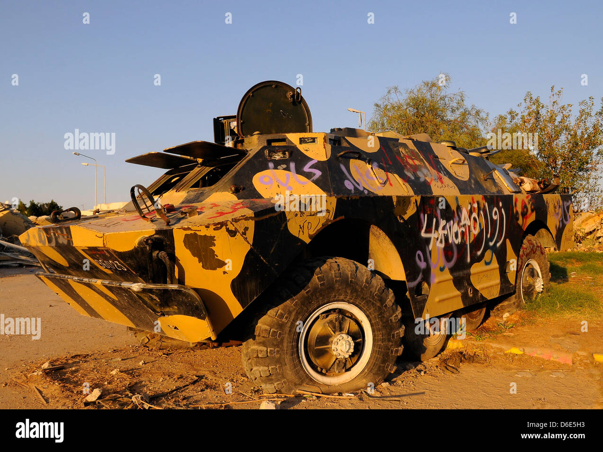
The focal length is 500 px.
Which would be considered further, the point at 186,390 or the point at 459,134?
the point at 459,134

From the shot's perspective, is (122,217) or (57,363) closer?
(122,217)

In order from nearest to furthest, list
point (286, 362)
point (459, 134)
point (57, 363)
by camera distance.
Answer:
1. point (286, 362)
2. point (57, 363)
3. point (459, 134)

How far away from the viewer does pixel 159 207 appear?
12.0 ft

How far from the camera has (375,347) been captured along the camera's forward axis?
3984 mm

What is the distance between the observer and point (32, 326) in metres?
6.45

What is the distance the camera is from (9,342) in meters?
5.61

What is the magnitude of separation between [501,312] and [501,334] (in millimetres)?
829

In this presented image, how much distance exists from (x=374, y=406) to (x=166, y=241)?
185 centimetres

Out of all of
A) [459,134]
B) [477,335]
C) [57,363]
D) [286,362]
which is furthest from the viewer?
[459,134]

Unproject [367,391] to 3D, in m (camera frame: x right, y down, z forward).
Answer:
(0.52, 1.29, 3.86)

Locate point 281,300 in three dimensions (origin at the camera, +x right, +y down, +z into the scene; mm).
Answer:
(-143, 535, 3564)

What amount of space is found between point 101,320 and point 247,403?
4267 mm

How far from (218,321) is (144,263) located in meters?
0.59

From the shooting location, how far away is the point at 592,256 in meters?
11.2

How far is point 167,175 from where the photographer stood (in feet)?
17.3

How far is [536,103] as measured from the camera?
15080mm

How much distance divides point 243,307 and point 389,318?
1364 millimetres

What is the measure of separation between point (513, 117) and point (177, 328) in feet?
48.6

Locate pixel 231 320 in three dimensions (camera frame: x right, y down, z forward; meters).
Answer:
(-0.45, 0.61, 3.22)

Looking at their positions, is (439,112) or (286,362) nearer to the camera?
(286,362)

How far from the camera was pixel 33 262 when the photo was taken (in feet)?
15.9

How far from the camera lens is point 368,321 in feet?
13.0
